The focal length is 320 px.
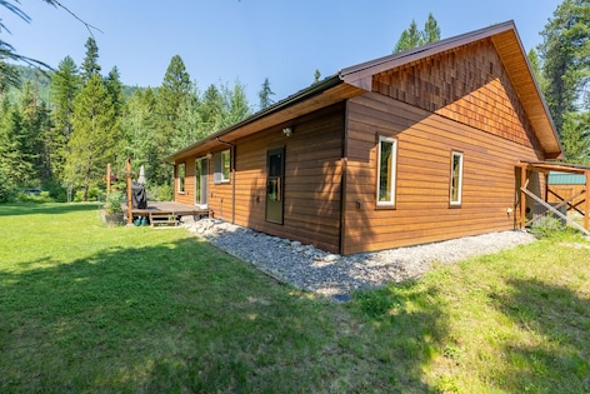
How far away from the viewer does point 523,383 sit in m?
2.45

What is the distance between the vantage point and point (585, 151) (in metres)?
22.2

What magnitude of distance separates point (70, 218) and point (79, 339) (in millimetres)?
11205

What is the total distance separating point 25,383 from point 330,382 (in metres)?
2.20

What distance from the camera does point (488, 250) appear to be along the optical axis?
22.7 ft

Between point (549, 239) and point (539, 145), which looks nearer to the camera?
point (549, 239)

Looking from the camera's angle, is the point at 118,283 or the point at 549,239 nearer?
the point at 118,283

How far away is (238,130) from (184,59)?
28.1 metres

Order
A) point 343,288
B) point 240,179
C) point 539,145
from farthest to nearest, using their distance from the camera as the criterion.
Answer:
point 539,145 > point 240,179 > point 343,288

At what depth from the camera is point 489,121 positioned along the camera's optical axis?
915cm

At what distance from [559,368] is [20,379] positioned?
429 centimetres

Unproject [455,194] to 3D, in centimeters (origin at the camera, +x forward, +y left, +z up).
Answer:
(822, -429, 7)

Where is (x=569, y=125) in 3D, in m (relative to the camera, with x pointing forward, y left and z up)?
(21.33, -19.31, 5.01)

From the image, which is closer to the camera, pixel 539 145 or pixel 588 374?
pixel 588 374

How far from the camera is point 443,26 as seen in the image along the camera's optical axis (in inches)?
1025

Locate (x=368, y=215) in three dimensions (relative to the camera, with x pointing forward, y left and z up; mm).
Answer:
(6110, -1445, -365)

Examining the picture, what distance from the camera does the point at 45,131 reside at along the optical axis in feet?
109

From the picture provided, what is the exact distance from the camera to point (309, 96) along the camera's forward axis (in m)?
5.52

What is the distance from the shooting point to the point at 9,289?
13.7 ft

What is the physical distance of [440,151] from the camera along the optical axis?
757 centimetres

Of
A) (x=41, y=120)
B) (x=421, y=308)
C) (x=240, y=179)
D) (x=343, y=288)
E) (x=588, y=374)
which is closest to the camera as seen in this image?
(x=588, y=374)

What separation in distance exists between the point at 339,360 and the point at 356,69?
4.03 m

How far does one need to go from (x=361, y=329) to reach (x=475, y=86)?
8.05 meters
